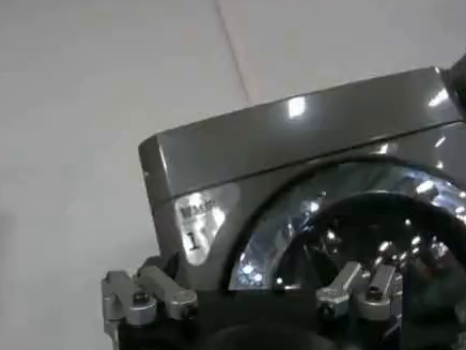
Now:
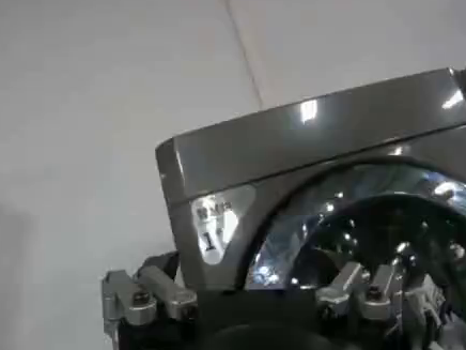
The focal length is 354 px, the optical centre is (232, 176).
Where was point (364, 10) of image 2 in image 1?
[353, 8]
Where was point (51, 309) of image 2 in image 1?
[34, 309]
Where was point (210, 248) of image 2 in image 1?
[194, 248]
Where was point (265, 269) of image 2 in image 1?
[250, 269]
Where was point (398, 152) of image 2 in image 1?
[383, 151]
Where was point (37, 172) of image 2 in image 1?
[20, 170]
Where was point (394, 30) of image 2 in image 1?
[382, 29]
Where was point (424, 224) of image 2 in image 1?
[408, 222]
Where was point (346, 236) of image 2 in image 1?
[331, 235]
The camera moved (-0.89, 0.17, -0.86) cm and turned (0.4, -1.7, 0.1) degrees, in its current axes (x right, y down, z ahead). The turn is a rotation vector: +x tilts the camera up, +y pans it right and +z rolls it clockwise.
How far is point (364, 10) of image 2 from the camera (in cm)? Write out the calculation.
Same point in image 1: (353, 8)
Lens distortion: small
With the camera's turn undone = (353, 8) rotated by (-0.4, 1.7, -0.1) degrees = (364, 9)
Shift in y = 9 - 10 = -1 px, too small to triangulate
Depth ≈ 172.2 cm
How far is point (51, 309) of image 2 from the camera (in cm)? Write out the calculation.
Same point in image 1: (34, 309)
Lens distortion: small
With the camera's turn undone = (34, 309) rotated by (-0.4, 1.7, -0.1) degrees = (47, 310)
Shift in x = 47 - 51 = -4 px, too small to triangulate
Depth ≈ 120.9 cm
